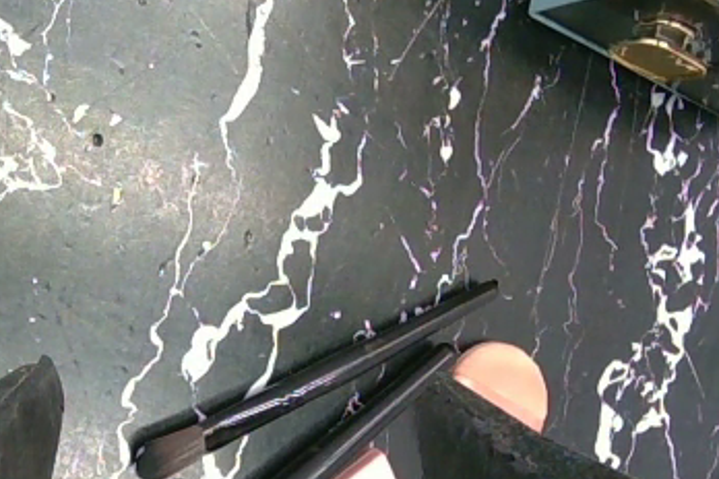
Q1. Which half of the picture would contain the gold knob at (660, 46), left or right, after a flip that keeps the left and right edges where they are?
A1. Right.

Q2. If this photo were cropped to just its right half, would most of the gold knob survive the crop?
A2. Yes.

